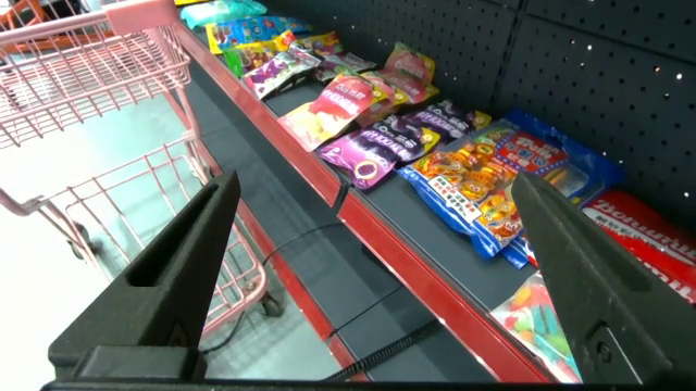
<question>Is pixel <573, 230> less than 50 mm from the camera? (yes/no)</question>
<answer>No</answer>
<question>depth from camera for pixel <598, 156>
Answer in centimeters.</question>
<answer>46.8 cm</answer>
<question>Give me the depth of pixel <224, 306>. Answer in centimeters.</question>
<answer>86.2 cm</answer>
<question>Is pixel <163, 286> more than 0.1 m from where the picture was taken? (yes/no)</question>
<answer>No</answer>
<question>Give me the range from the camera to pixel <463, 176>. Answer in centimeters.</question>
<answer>44.0 cm</answer>
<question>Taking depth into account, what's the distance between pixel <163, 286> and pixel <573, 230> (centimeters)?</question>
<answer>10.2 cm</answer>
